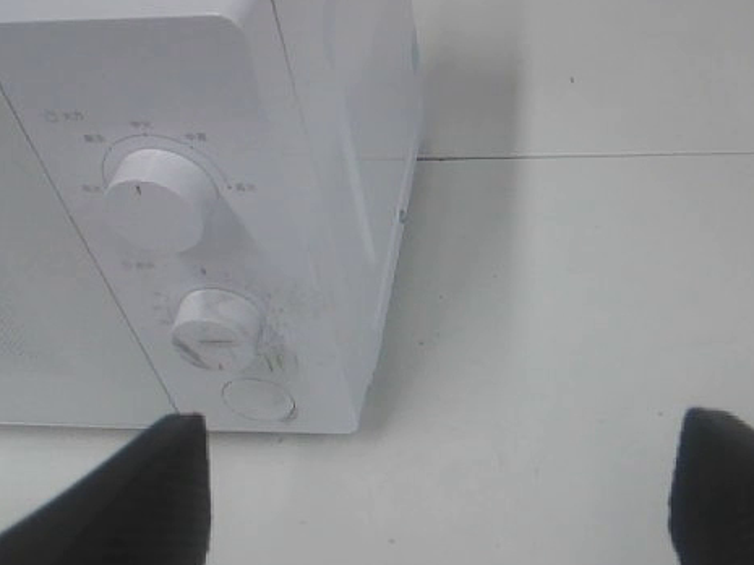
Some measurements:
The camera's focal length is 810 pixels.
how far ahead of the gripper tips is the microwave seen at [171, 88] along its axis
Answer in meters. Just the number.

0.181

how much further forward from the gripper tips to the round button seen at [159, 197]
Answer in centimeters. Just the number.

18.0

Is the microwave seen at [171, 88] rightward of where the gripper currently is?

No.

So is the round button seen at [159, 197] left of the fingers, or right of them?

left

